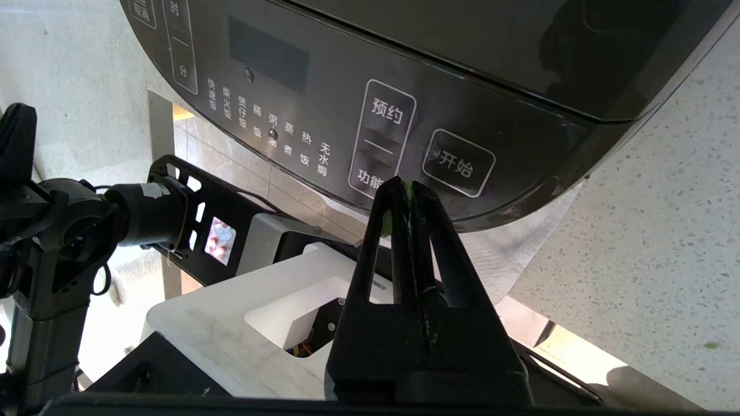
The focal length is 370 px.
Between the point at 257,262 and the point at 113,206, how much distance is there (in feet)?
0.612

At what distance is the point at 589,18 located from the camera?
0.090 meters

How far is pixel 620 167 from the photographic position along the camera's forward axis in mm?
276

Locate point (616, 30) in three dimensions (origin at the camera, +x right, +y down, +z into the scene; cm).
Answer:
(5.8, -4.2, 8.8)

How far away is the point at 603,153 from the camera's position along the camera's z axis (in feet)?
0.342

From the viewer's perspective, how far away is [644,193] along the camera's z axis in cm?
27.4

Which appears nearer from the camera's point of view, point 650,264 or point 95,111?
point 650,264

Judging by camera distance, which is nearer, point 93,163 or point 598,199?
point 598,199

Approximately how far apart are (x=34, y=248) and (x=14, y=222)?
0.148 ft

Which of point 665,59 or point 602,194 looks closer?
point 665,59

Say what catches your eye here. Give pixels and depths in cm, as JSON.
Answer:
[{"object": "panel", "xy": [324, 109], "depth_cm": 14.7}]

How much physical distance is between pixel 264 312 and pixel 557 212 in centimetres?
25.0

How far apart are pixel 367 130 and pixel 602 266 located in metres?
0.265

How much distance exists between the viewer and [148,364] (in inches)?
8.79

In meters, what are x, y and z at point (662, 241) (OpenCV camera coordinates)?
(0.219, 0.025, 0.278)

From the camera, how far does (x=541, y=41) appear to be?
0.097 metres

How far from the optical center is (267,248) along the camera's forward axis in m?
0.483

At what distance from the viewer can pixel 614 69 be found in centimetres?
9.2
